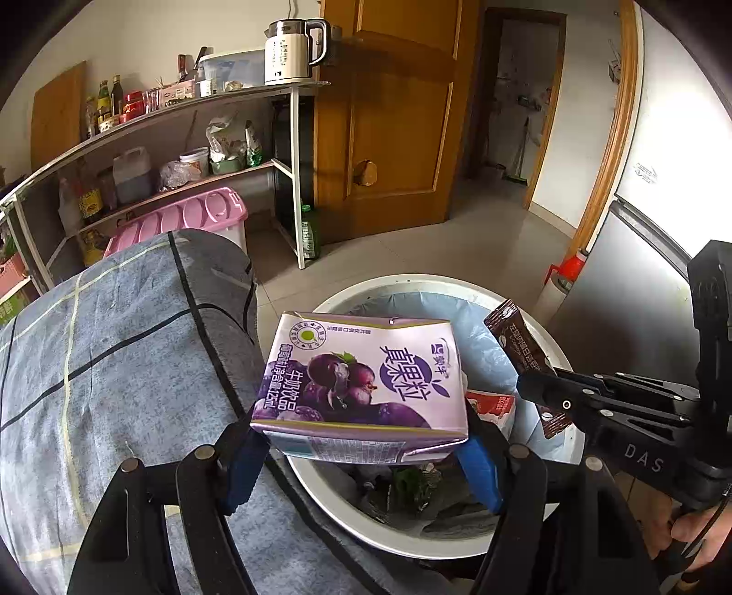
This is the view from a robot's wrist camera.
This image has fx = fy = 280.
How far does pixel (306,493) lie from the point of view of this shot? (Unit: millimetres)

approximately 135 mm

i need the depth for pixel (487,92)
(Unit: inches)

approximately 73.9 in

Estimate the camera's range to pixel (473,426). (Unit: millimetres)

approximately 88 mm

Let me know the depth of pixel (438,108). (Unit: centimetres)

approximately 100.3 cm

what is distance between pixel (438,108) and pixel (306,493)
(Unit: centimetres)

approximately 144.0 cm

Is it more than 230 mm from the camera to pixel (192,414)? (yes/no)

no

